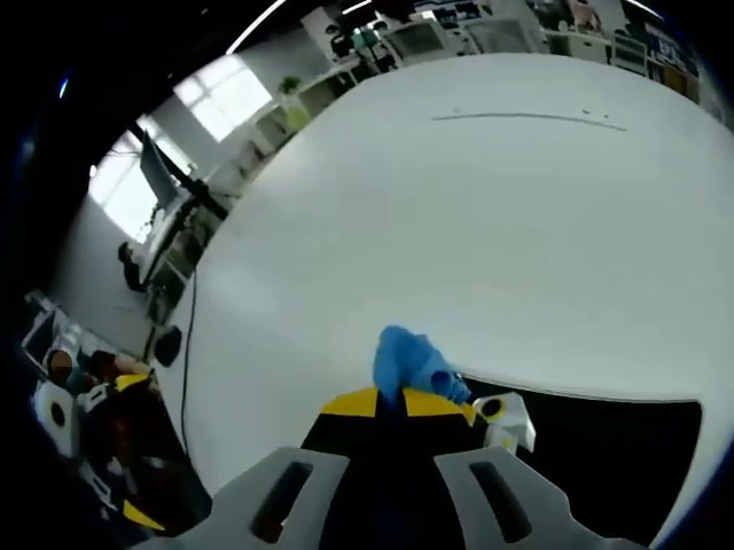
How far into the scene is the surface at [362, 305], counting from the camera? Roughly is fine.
7 inches
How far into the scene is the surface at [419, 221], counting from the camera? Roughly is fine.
8 inches
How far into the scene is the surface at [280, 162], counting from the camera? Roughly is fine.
20 inches
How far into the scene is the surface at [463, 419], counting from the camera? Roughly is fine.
3 inches
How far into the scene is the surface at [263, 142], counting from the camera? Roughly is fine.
138 inches
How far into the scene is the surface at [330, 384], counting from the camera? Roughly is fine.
6 inches
